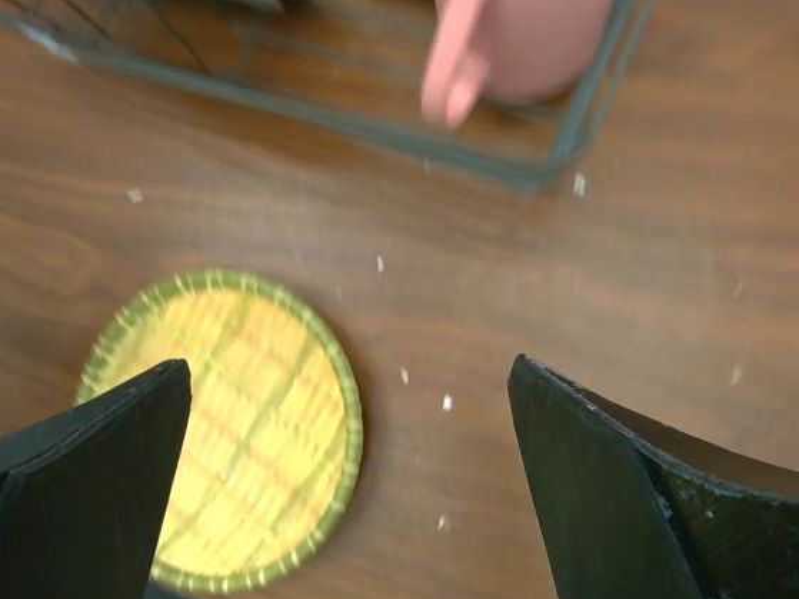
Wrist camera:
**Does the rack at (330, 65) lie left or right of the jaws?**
Left.

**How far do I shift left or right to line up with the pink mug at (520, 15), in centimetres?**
Right 7.0cm.

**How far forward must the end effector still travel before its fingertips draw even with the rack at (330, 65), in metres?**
0.253m.

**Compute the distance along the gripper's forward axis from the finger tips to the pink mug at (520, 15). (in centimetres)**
15.5cm.

